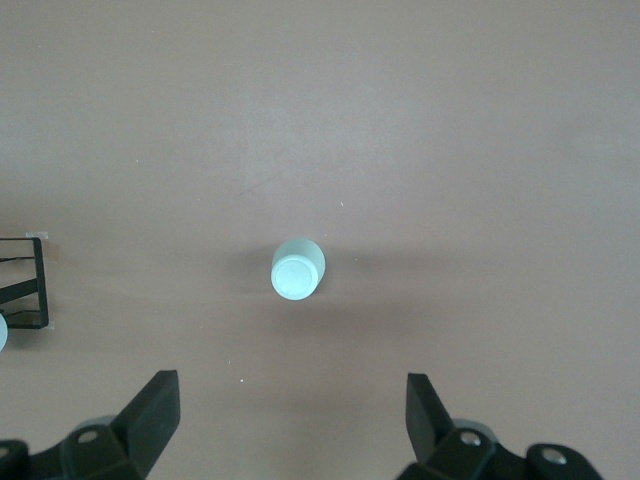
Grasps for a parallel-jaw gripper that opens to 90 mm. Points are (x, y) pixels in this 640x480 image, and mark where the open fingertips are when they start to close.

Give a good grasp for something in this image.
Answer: [[267, 259], [326, 277]]

